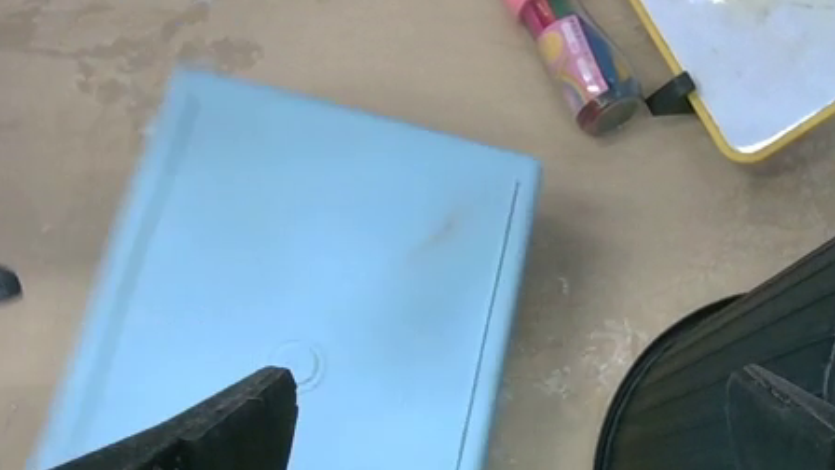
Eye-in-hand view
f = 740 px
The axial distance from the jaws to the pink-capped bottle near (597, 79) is 0.296 m.
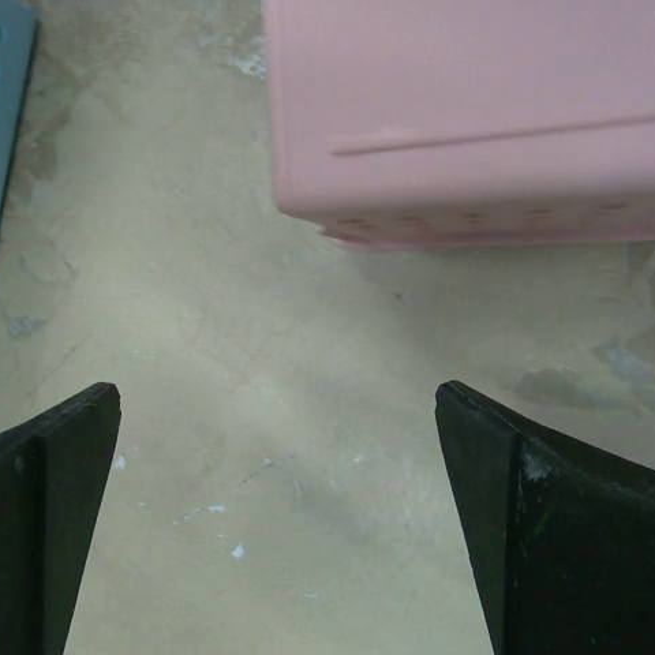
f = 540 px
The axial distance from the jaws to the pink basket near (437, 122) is 0.022 m.
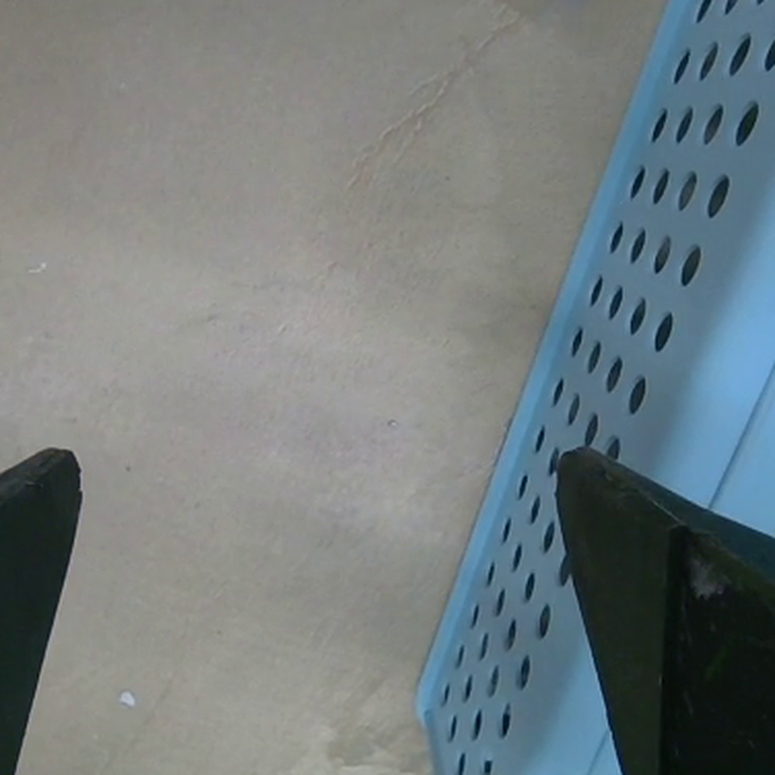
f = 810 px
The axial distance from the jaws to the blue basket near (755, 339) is 0.023 m.
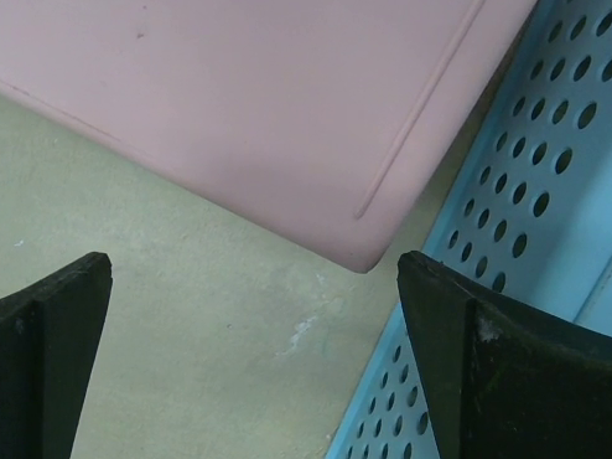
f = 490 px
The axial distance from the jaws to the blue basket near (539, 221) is 0.011 m.
